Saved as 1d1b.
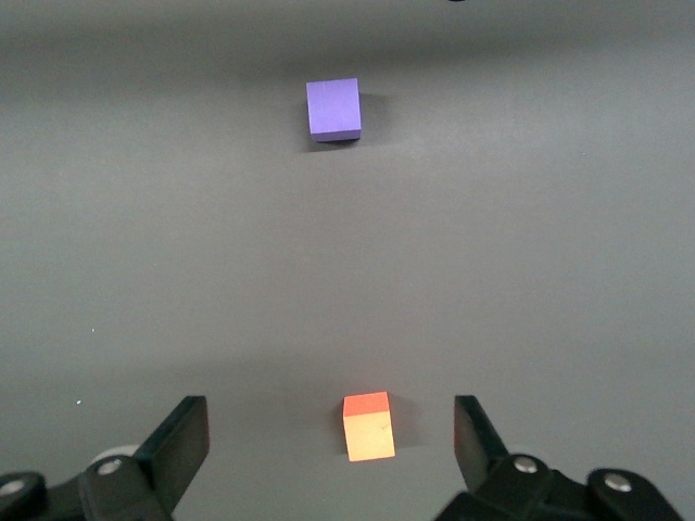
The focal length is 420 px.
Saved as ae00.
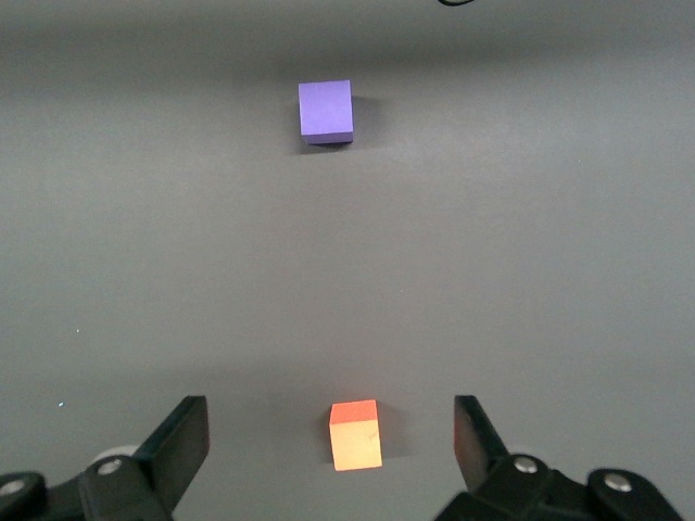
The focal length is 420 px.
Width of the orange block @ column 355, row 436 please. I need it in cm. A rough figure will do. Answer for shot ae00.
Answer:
I'd estimate 6 cm.
